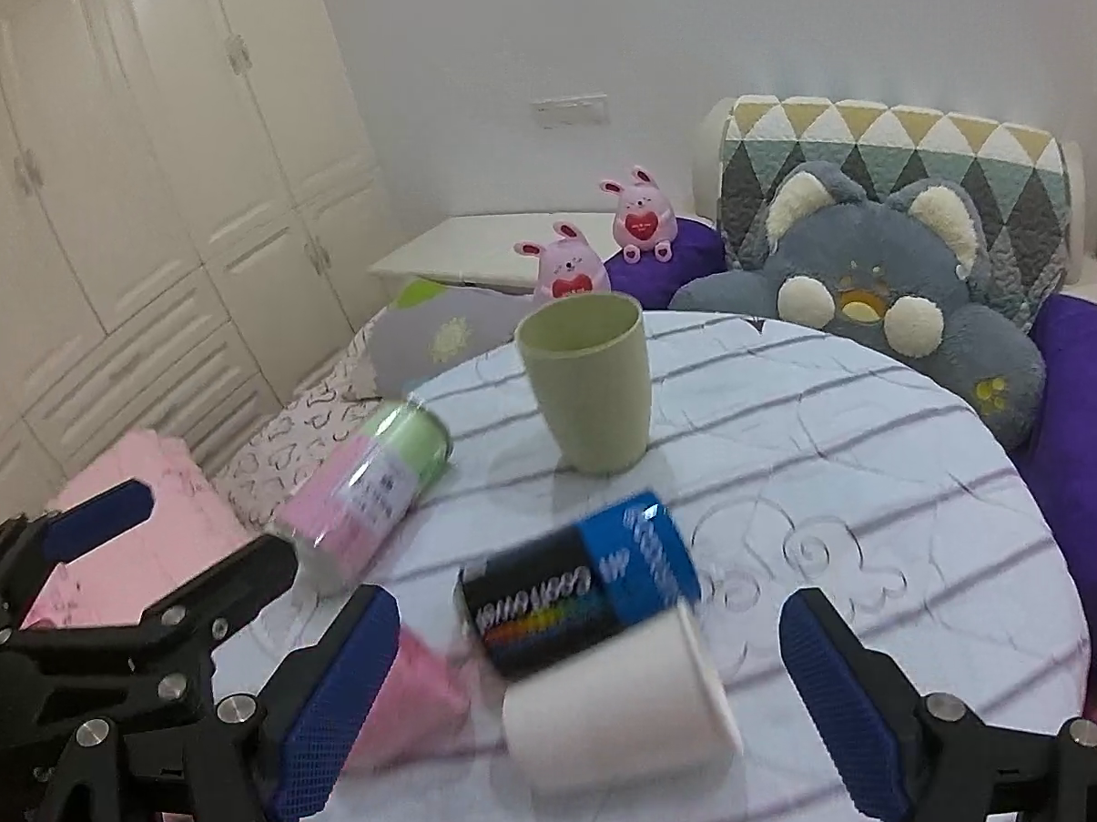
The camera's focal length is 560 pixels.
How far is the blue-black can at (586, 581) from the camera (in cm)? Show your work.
Actual size ≈ 10.5 cm
Edges: (474, 631), (682, 540)
Size in the image = √((682 - 474)² + (631 - 540)²) = 227 px
Distance = focal length · actual size / size in the image = 560 · 10.5 / 227 = 25.9 cm
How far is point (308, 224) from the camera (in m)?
1.718
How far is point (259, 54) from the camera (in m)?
1.318
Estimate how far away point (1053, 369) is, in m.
0.551
